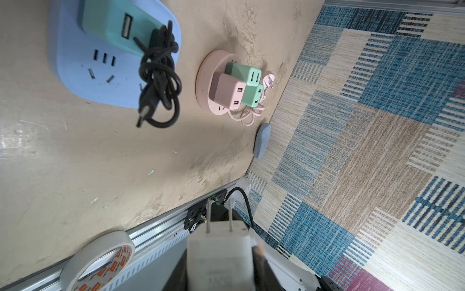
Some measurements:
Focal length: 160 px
estimated width of the pink plug adapter seen at (x=228, y=87) - 6cm
nearer of the blue power strip seen at (x=97, y=71) and the round pink power strip seen at (x=215, y=62) - The blue power strip
